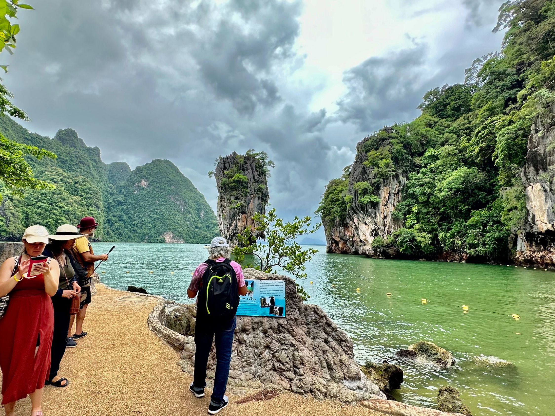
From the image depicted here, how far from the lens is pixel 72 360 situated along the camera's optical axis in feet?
10.3

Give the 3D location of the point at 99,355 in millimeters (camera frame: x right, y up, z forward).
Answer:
(-2434, -2003, 3371)

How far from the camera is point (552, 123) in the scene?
60.1ft

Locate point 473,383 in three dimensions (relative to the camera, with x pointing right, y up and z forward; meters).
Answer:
(3.27, -2.97, 4.76)

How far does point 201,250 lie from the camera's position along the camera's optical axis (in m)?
52.1

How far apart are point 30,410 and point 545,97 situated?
2599cm

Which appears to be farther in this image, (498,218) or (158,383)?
(498,218)

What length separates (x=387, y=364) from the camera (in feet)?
14.9

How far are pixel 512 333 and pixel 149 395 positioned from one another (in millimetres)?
8476

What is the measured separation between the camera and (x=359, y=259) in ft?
103

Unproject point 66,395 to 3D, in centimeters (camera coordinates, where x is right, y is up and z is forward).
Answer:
(-207, -183, 239)

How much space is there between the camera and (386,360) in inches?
219

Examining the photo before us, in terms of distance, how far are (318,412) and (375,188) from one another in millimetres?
33947

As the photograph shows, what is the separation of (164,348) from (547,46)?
32.7 m

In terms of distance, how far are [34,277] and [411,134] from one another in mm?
38754

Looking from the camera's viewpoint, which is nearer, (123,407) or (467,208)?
(123,407)

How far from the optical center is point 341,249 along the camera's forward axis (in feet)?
138

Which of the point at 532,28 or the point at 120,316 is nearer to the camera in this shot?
the point at 120,316

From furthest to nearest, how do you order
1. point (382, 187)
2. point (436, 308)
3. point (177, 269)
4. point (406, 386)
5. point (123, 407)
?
point (382, 187) → point (177, 269) → point (436, 308) → point (406, 386) → point (123, 407)

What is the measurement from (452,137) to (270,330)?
35.0 metres

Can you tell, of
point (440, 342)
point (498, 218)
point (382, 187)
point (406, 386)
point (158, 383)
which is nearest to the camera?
point (158, 383)

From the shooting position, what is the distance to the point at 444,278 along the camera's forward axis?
16507 millimetres

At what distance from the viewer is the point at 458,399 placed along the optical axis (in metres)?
3.76
